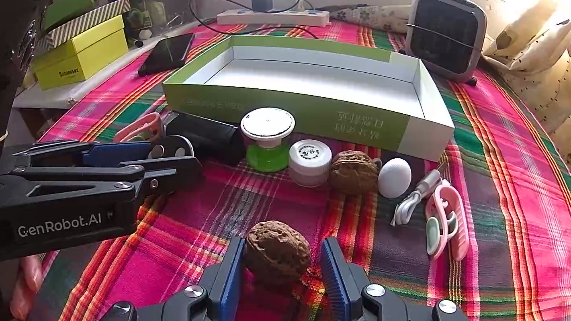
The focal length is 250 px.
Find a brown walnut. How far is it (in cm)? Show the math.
Pixel: (277, 254)
Opposite edges: (245, 250), (311, 255)
Span in pixels = sqrt((311 - 245)**2 + (255 - 250)**2) = 66 px
Physical span ~ 2.9 cm
Depth = focal length * physical span / span in pixels = 250 * 2.9 / 66 = 11.0 cm
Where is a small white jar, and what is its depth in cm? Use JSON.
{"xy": [309, 162], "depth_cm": 14.5}
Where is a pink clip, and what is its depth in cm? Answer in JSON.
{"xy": [450, 226], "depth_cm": 12.2}
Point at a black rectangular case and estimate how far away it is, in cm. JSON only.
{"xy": [207, 138], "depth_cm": 15.5}
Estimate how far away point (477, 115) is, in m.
0.22
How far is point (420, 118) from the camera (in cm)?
15.0
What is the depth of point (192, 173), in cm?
13.7
